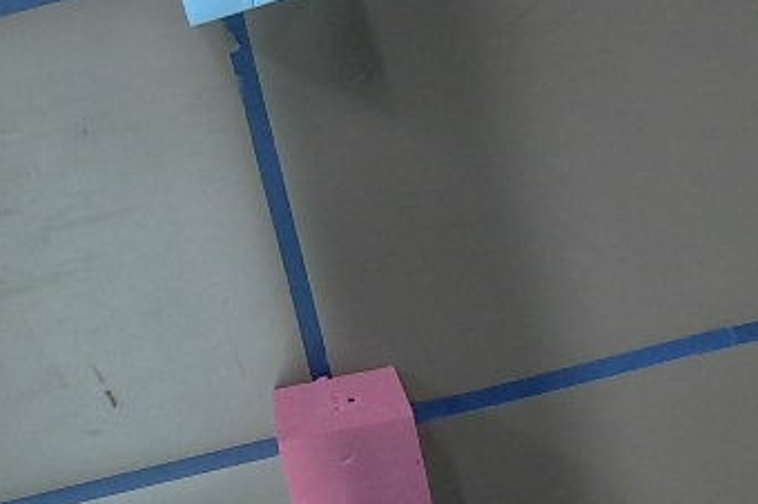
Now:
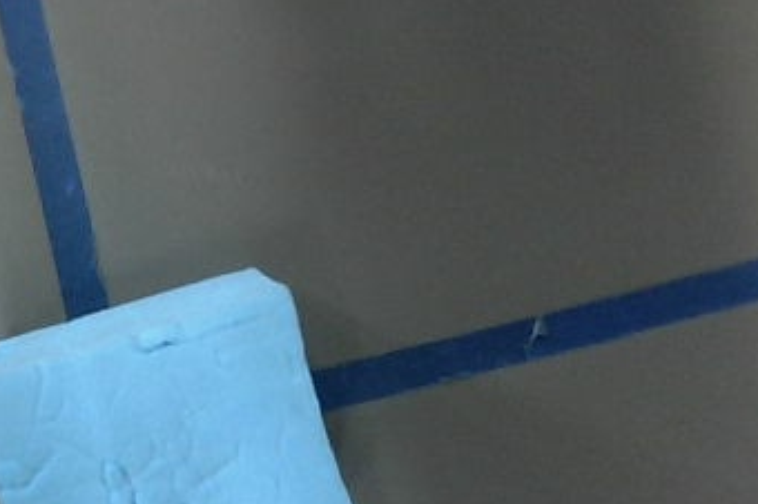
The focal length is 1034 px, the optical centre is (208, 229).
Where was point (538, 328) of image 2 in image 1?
out of view
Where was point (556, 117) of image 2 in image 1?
out of view
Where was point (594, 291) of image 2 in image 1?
out of view
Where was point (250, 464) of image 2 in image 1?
out of view
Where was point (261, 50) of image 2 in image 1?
out of view
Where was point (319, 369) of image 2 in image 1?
out of view
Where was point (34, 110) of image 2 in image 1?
out of view
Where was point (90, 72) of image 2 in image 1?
out of view
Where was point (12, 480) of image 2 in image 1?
out of view
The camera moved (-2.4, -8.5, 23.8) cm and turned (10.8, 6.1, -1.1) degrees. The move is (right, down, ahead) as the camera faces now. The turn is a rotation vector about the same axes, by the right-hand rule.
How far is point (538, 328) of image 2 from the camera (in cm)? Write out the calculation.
In image 1: out of view, so can't triangulate
Depth by eye ≈ 24.1 cm
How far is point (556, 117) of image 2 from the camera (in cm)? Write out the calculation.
In image 1: out of view, so can't triangulate
Depth by eye ≈ 24.1 cm
